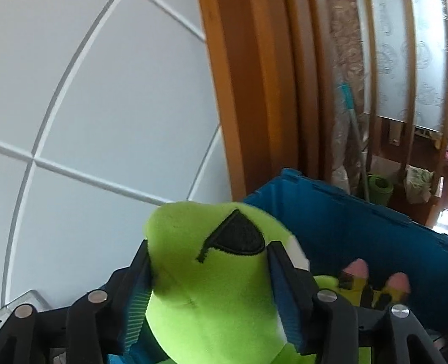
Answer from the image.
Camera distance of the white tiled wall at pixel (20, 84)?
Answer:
approximately 33.0 centimetres
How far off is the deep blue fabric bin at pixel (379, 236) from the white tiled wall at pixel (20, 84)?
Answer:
approximately 65.2 centimetres
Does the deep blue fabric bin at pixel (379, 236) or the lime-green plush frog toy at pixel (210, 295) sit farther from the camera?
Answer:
the deep blue fabric bin
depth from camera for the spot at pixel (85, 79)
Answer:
approximately 42.0 centimetres
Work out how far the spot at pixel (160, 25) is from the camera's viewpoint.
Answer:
approximately 49.0 centimetres
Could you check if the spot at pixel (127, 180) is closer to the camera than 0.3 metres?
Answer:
no
